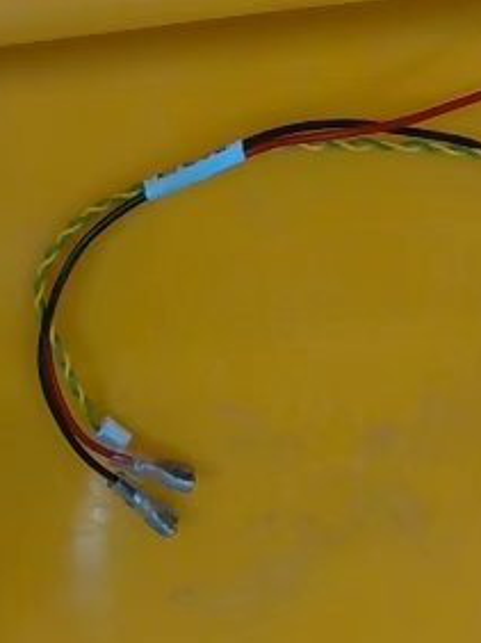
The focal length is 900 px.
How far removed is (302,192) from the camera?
0.663ft

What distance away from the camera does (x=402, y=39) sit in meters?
0.185

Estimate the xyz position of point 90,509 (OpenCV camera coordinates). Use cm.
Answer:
(-3.9, 4.9, 24.7)

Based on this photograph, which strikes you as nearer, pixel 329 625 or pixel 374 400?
pixel 374 400

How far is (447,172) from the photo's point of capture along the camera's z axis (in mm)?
197

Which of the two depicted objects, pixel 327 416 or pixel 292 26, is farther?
pixel 327 416

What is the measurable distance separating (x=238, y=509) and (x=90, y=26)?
0.492 feet

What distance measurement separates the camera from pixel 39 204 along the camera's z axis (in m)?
0.208

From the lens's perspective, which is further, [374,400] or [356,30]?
[374,400]

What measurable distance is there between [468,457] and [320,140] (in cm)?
9.3

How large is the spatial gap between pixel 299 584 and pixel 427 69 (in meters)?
0.145

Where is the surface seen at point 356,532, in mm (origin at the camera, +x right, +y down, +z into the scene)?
(32, 56, 244)

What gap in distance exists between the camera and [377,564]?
0.249 m

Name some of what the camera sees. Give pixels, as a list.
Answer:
- cable (188, 176)

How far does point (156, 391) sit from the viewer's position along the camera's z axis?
229 mm

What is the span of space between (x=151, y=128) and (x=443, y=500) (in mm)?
122

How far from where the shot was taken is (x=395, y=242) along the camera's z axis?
8.11 inches

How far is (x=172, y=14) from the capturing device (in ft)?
0.407
